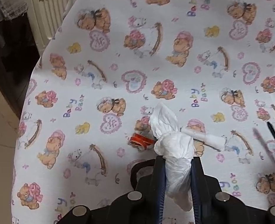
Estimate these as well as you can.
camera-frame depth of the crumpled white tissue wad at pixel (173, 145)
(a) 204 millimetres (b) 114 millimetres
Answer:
(b)
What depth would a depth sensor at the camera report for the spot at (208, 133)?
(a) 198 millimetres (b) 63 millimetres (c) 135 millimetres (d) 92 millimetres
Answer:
(a)
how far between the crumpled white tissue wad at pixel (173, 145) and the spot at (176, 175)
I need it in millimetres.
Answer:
20 millimetres.
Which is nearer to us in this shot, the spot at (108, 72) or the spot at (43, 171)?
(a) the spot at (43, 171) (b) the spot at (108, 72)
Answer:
(a)
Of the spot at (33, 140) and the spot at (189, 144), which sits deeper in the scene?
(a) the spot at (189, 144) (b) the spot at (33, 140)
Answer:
(b)
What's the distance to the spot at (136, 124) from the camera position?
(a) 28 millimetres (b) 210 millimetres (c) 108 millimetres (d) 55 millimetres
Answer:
(b)
